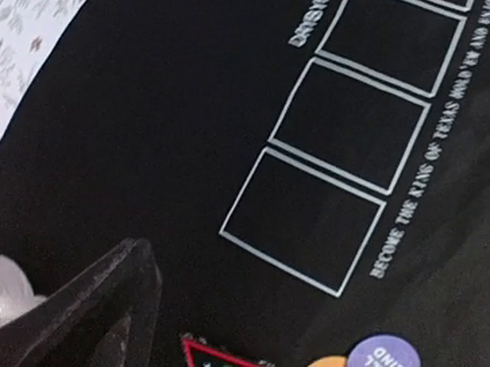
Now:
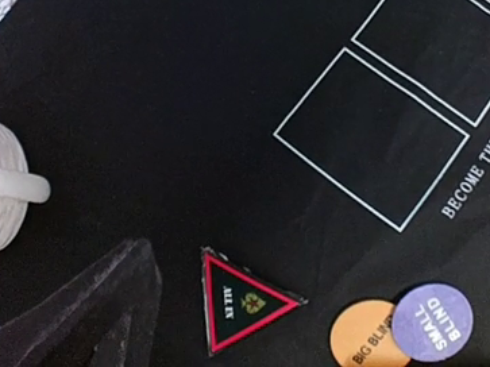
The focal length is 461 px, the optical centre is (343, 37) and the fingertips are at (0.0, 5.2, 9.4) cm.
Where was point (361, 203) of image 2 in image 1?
[301, 278]
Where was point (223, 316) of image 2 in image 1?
out of view
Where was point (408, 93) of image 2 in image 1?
[324, 178]
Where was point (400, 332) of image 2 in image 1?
out of view
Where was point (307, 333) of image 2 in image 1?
out of view
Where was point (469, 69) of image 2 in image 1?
[376, 144]
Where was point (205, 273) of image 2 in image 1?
[187, 355]
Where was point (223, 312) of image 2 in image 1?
out of view
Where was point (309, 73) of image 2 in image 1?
[239, 176]
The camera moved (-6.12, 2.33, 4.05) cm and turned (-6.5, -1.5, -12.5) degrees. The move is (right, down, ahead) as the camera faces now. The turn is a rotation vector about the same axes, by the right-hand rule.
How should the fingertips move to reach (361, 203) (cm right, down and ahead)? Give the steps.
Match in image 1: (301, 278)
Lens distortion: too large to triangulate
Depth ≈ 25.4 cm
Right of the camera ≈ 1.0 cm
Down from the camera ≈ 9.6 cm
From the fingertips = (right, down, depth) - fingertips = (1.0, 9.6, 25.4) - (0.0, 5.2, 9.4) = (1.0, 4.4, 16.0) cm
Would closing now pinch that exact spot? no
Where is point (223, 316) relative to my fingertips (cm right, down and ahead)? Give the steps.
Match in image 1: out of view, so can't triangulate
Depth ≈ 22.3 cm
Right of the camera ≈ -6.8 cm
Down from the camera ≈ 15.9 cm
From the fingertips = (right, down, depth) - fingertips = (-6.8, 15.9, 22.3) - (0.0, 5.2, 9.4) = (-6.8, 10.7, 12.9) cm
Would closing now pinch that exact spot? no
